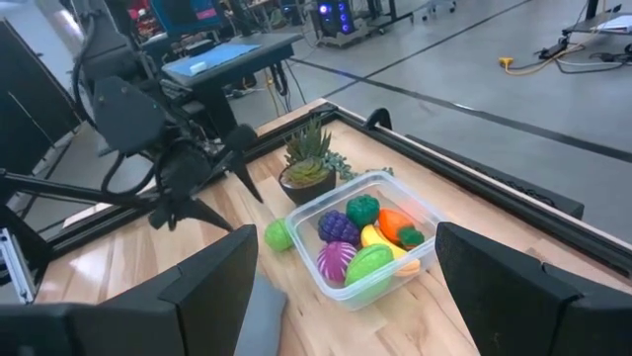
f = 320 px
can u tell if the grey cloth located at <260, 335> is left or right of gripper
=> Left
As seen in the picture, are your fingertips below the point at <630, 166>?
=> Yes
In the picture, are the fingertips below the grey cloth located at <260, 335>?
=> No
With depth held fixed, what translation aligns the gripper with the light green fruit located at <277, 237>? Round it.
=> Left: 0.07 metres, down: 0.20 metres
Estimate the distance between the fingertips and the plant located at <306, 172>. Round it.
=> Roughly 0.42 metres
